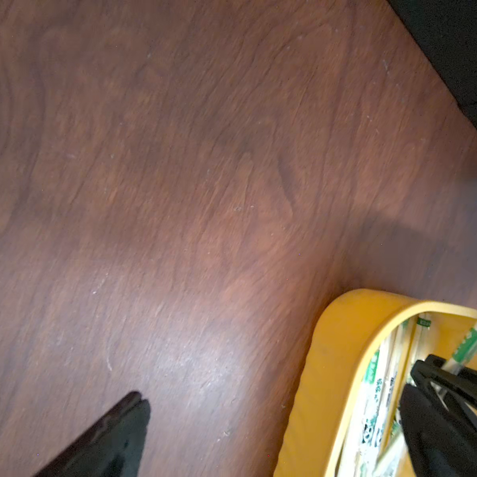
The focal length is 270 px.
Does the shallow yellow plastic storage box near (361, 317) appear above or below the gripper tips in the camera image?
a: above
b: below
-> a
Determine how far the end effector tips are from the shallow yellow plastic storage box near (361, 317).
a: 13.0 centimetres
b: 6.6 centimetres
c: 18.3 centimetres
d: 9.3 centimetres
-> d
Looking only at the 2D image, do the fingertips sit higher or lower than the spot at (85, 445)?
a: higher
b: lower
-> a
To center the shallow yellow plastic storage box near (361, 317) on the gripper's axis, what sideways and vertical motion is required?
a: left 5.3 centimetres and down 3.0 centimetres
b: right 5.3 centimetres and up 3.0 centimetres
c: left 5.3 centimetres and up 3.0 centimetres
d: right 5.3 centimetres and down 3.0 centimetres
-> d
